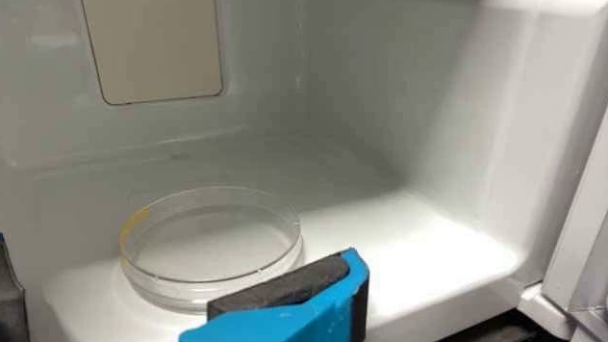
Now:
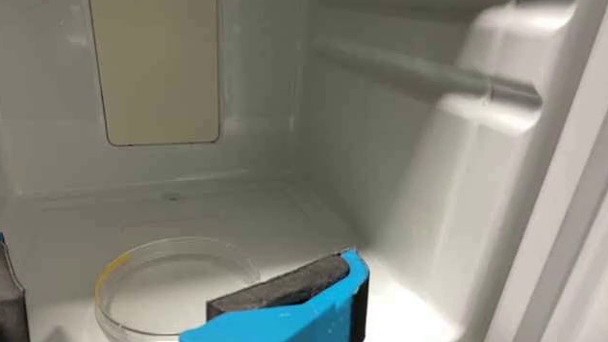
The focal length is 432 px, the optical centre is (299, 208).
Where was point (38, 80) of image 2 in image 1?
[23, 33]
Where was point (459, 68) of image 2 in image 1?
out of view
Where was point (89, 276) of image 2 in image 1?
[107, 237]
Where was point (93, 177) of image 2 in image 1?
[94, 141]
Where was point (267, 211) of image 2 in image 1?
[285, 162]
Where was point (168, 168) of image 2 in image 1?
[173, 126]
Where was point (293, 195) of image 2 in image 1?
[309, 145]
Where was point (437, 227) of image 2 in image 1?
[488, 146]
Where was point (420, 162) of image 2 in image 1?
[464, 77]
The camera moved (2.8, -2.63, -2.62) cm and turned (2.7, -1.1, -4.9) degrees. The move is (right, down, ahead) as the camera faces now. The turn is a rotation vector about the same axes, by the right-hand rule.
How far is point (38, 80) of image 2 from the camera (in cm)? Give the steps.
Match in image 1: (23, 33)
Lens distortion: small
Without the rotation = (23, 33) rotated by (-2.7, 1.1, 4.9) degrees = (54, 36)
Parallax in y = 36 - 80 = -44 px
Pixels from centre = 36 - 208 = -172 px
Depth = (focal length × move down - pixels from centre × move ahead) / parallax = (432 × (-2.63) - (-172) × (-2.62)) / (-44) = (-1136.16 - 450.64) / (-44) = -1586.8 / (-44) = 36.1 cm
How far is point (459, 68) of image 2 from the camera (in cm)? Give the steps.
Match in image 1: out of view, so can't triangulate
Estimated depth ≈ 24.1 cm
